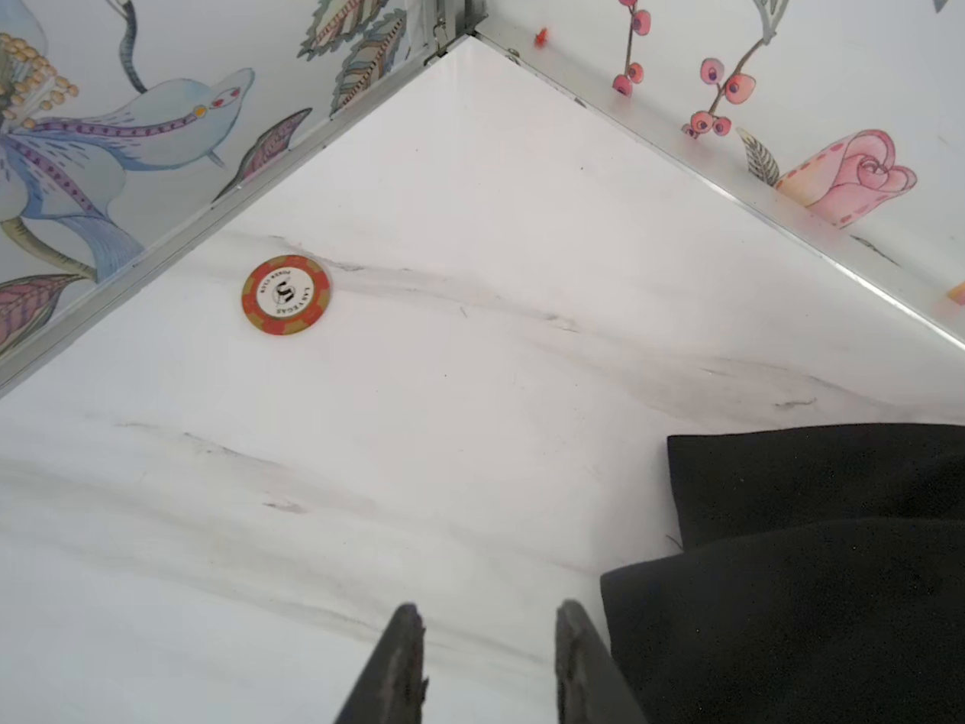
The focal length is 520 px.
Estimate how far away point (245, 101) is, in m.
0.30
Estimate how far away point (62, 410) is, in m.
0.21
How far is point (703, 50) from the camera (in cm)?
29.2
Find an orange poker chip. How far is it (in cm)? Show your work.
Location: (285, 293)
Edges: (248, 318), (325, 270)
Span in the image = √((325 - 248)² + (318 - 270)²) = 91 px
True span ≈ 4.1 cm
Depth = focal length · true span / span in the image = 520 · 4.1 / 91 = 23.4 cm
